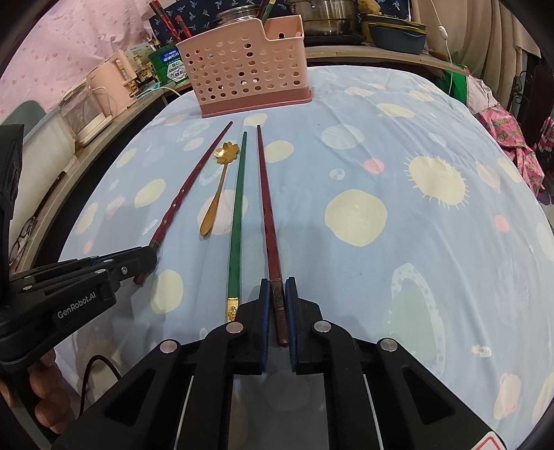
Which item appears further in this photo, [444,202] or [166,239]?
[166,239]

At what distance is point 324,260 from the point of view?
5.23 inches

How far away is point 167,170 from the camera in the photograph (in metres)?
0.236

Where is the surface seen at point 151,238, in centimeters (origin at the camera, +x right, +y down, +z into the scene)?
(-11.8, 0.5, 17.5)

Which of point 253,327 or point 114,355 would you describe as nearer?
point 253,327

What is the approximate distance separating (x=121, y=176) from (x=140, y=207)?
0.135 metres

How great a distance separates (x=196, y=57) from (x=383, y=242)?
0.339 meters

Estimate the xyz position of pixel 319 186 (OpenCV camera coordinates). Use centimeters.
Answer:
(3.3, -3.7, 16.8)

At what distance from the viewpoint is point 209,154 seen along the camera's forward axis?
0.757 feet

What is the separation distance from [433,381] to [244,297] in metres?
0.111

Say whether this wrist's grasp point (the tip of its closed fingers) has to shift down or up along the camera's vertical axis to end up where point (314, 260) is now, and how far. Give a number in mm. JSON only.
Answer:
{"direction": "up", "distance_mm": 19}

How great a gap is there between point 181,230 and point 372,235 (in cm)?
15.2

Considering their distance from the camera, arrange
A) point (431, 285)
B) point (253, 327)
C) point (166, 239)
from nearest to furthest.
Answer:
1. point (253, 327)
2. point (431, 285)
3. point (166, 239)

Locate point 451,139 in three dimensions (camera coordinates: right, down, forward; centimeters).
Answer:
(20.7, -11.2, 17.6)

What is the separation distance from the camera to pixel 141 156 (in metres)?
0.287

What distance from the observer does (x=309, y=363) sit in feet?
0.201

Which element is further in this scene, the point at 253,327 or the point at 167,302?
the point at 167,302

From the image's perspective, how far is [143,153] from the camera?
0.293m

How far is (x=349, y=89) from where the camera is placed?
0.284m

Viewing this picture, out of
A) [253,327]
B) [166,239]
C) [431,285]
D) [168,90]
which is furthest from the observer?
[168,90]

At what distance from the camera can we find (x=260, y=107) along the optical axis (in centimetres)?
28.2

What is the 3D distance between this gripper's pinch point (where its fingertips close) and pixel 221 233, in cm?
6.5

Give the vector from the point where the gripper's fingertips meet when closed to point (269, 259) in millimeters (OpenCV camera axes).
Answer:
(-7, -19, 8)

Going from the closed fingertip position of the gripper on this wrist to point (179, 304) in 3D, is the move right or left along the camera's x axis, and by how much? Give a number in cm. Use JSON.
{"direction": "left", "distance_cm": 7.0}

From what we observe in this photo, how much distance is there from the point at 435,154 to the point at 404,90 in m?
0.212

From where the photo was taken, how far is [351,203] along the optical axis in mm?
153

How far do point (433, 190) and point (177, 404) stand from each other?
20.9 centimetres
